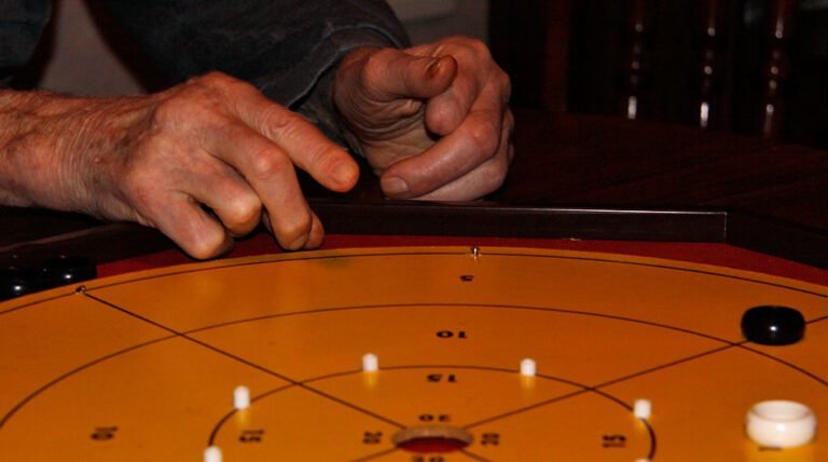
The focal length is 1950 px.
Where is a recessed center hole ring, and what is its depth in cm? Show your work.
Pixel: (431, 438)
Edges: (391, 439), (473, 438)
Apparent size = sqrt((473 - 391)**2 + (439 - 438)**2) = 82 px
True size ~ 3.6 cm
Distance from the camera = focal length * true size / apparent size = 1950 * 3.6 / 82 = 85.6 cm
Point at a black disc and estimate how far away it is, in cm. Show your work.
Pixel: (773, 325)
Edges: (742, 324), (804, 327)
Apparent size = sqrt((804 - 742)**2 + (327 - 324)**2) = 62 px
True size ~ 3.1 cm
Distance from the camera = focal length * true size / apparent size = 1950 * 3.1 / 62 = 97.5 cm
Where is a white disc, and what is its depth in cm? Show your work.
Pixel: (781, 423)
Edges: (746, 422), (815, 425)
Apparent size = sqrt((815 - 746)**2 + (425 - 422)**2) = 69 px
True size ~ 3.0 cm
Distance from the camera = focal length * true size / apparent size = 1950 * 3.0 / 69 = 84.8 cm
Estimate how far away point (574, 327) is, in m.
1.004
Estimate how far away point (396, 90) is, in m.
1.405
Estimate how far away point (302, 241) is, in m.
1.150
